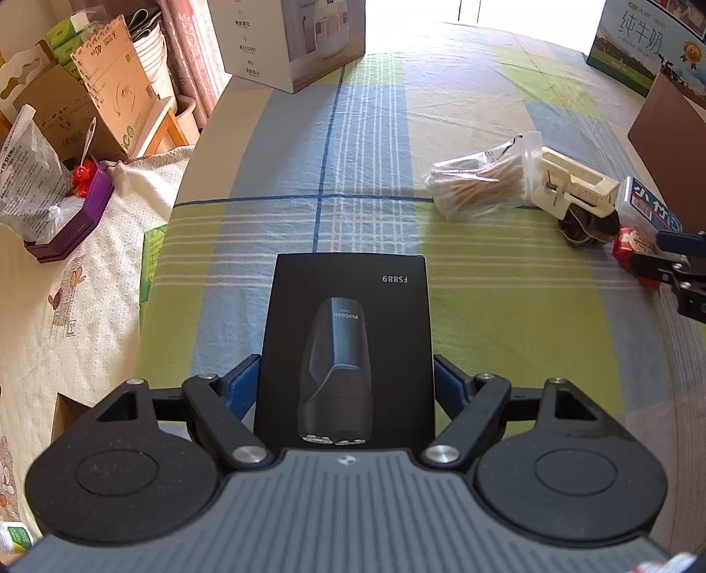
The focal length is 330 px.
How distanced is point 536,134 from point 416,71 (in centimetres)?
21.7

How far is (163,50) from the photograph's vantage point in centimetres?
93.0

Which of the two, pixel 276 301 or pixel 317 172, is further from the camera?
pixel 317 172

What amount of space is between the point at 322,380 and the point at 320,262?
58 mm

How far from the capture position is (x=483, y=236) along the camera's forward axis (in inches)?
8.98

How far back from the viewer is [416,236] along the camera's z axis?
0.23 m

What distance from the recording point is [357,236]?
23.0 cm

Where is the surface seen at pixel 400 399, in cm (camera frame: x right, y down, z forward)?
(2.1, 4.6, 12.1)

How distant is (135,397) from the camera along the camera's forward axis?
0.259 feet

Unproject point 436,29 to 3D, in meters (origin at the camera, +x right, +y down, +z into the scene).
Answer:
(0.148, -0.416, 0.412)

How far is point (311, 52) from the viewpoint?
289mm

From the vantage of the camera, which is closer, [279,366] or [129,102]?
[279,366]

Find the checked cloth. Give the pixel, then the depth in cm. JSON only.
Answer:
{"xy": [508, 308], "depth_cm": 20.0}

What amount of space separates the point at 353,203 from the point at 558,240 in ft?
0.55

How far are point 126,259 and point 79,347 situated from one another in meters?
0.21

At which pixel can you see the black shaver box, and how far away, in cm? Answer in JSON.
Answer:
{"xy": [348, 335], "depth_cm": 13.2}

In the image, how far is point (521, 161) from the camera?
203 millimetres

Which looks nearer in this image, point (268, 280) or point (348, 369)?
point (348, 369)

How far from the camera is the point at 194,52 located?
1.06 meters
